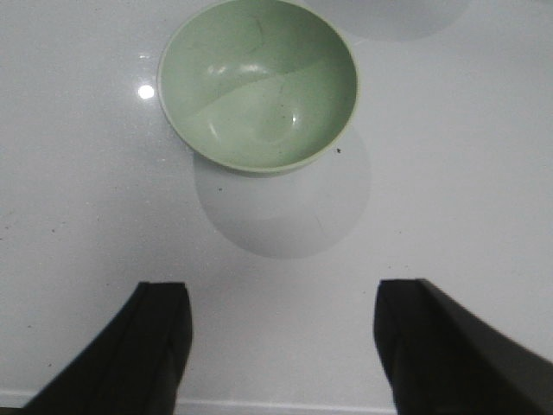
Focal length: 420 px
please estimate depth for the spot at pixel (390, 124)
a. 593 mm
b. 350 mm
b.
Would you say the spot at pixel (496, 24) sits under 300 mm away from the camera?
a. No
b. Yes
a.
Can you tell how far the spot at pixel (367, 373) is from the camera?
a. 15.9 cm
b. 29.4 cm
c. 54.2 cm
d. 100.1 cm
b.
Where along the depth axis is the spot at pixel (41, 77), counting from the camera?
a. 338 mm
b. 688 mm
a.
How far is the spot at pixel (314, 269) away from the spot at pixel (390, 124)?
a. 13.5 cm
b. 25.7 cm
a.
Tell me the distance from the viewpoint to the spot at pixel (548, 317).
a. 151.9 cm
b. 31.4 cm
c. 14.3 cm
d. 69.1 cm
b.
